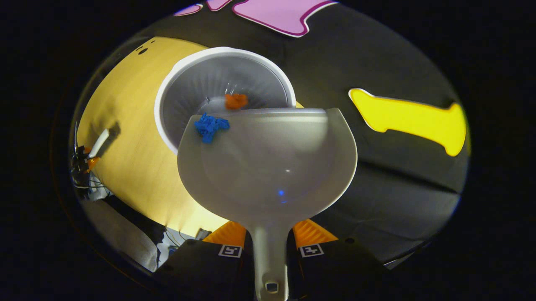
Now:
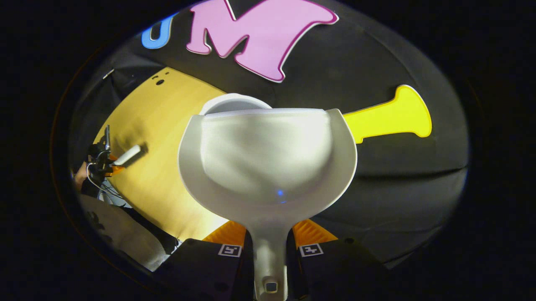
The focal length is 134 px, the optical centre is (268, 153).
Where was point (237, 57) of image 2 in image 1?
[236, 8]
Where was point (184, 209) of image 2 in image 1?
[166, 194]
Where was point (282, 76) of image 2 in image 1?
[305, 29]
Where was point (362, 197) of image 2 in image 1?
[362, 185]
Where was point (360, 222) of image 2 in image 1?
[354, 211]
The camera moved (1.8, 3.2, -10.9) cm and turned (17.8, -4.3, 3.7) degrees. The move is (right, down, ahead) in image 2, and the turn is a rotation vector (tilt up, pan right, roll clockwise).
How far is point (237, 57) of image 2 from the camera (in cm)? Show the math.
Match in image 1: (236, 8)
Lens distortion: too large to triangulate
Depth ≈ 27.0 cm
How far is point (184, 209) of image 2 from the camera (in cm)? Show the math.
Match in image 1: (166, 194)
Lens distortion: too large to triangulate
Depth ≈ 40.5 cm
